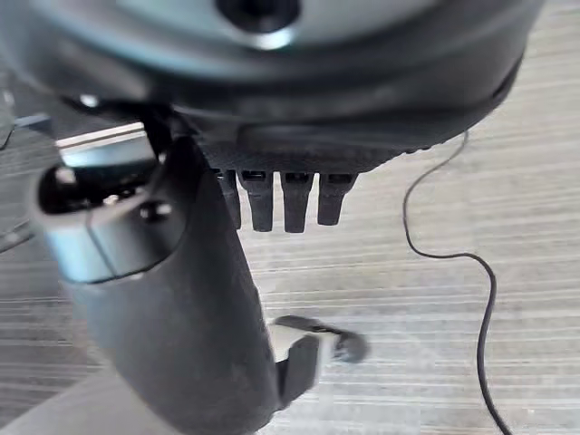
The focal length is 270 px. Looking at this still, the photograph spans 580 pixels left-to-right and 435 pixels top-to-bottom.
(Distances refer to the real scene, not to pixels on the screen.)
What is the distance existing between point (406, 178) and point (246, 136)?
2.167 ft

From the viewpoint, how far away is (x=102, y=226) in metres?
0.046

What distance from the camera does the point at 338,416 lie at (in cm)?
58.2

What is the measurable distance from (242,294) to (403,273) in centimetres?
60.5

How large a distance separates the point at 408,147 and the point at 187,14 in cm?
5.4

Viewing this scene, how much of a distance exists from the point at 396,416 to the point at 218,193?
2.204 ft

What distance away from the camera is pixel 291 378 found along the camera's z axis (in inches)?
4.82

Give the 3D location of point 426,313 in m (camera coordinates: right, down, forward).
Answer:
(0.292, 0.182, 0.581)

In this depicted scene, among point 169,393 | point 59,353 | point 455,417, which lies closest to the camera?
point 169,393

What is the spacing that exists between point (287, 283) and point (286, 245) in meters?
0.092

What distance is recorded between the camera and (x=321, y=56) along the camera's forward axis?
0.147 ft

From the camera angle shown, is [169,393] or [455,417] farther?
[455,417]

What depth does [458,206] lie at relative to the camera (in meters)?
0.616

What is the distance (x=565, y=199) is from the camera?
1.876ft

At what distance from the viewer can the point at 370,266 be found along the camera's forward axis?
625 millimetres

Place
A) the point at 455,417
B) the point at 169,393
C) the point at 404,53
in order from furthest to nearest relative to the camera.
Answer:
the point at 455,417, the point at 169,393, the point at 404,53

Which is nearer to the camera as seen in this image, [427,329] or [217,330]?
[217,330]

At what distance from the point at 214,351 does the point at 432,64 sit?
0.075m

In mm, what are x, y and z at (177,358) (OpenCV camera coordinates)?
(-25, 30, 63)

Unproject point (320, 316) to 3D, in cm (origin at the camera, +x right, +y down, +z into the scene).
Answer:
(7.3, 20.5, 62.8)

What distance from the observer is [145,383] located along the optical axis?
6.5cm

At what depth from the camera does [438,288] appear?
0.586 meters

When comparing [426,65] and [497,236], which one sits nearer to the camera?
[426,65]
